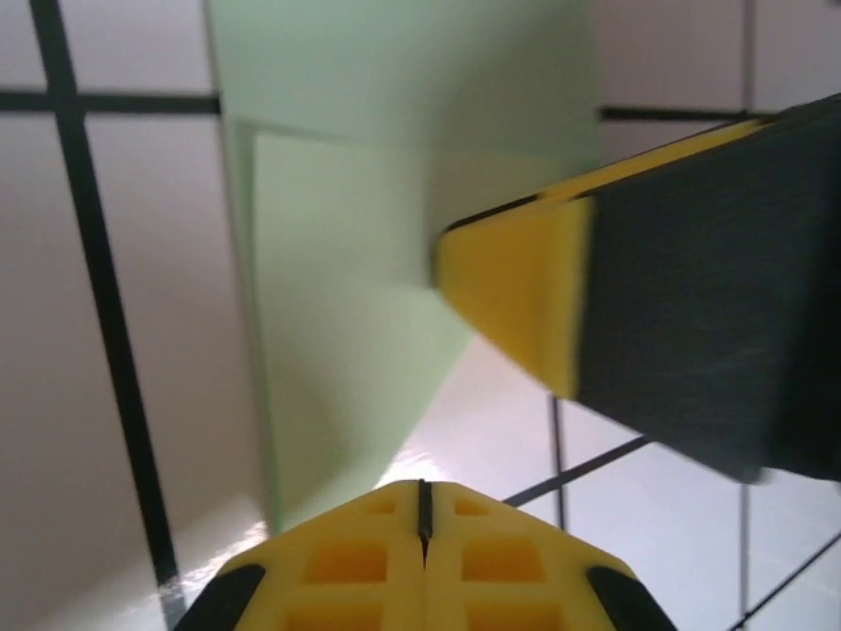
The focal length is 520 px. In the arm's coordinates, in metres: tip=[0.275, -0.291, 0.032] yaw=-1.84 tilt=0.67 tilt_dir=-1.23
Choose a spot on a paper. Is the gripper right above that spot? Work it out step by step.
Paper: at (348, 303)
Spot straight below the gripper: (364, 464)
Error right in the image ≈ -0.003 m
Error up in the image ≈ 0.036 m
Image right, in the arm's axes = (cos(yaw), sin(yaw)) = (cos(-1.84), sin(-1.84)) = (-0.266, -0.964)
Image up, in the arm's axes = (-sin(yaw), cos(yaw)) = (0.964, -0.266)
Move = error right * image right + error up * image up = -0.003 * (-0.266, -0.964) + 0.036 * (0.964, -0.266) = (0.036, -0.007) m
Goal = tip + move = (0.275, -0.291) + (0.036, -0.007) = (0.311, -0.298) m
Distance to move = sqrt(0.036^2 + (-0.007)^2) = 0.037 m
Lined up (within 0.02 m)? 0.037 >= 0.02, so no
